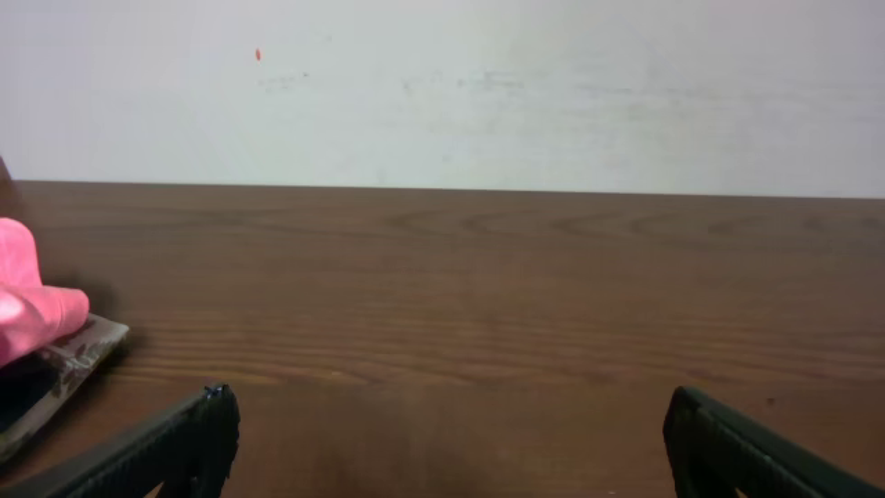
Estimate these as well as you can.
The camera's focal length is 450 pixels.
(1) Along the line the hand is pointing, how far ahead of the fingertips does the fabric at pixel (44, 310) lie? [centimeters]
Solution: Looks like 12.0 centimeters.
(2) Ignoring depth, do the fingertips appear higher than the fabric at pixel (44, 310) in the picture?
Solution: No.
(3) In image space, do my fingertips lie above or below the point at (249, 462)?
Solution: The fingertips appear above the point at (249, 462) in the photo.
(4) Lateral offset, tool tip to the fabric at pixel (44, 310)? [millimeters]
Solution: That's 205 millimeters to the left.
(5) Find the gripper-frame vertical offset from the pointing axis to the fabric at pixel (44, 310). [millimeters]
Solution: Shift 56 millimeters down.
